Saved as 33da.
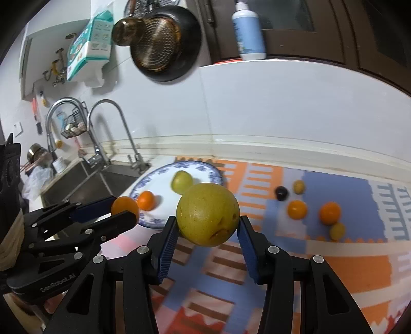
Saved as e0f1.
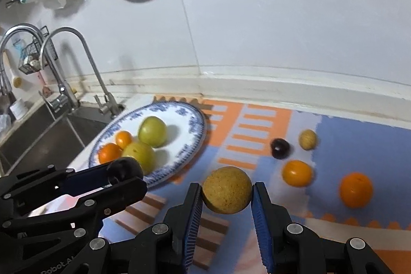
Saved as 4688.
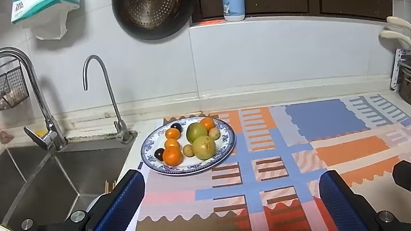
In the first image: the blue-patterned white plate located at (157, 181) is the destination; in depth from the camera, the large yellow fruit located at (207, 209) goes farther
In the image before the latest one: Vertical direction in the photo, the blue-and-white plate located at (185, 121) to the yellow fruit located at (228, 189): down.
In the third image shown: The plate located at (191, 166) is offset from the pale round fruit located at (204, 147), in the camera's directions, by 2.7 centimetres to the left, 3.9 centimetres down and 0.0 centimetres back.
